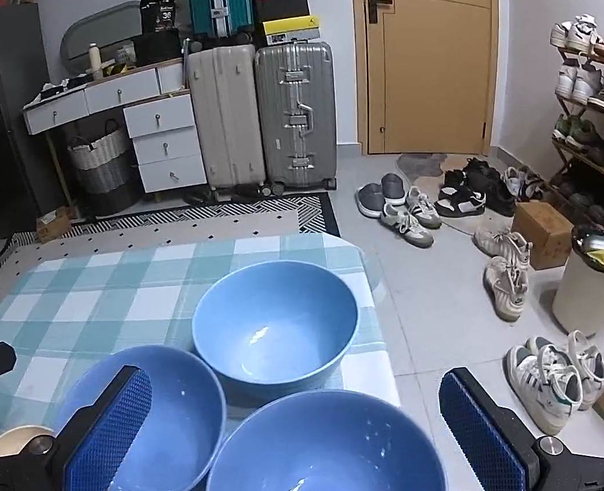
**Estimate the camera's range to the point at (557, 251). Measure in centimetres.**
125.6 cm.

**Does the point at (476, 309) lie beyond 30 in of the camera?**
Yes.

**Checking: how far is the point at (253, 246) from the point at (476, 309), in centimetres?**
87.9 cm.

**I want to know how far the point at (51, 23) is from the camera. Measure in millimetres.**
1615 mm.

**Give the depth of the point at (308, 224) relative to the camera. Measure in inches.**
65.8 in.

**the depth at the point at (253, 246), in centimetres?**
64.5 cm.

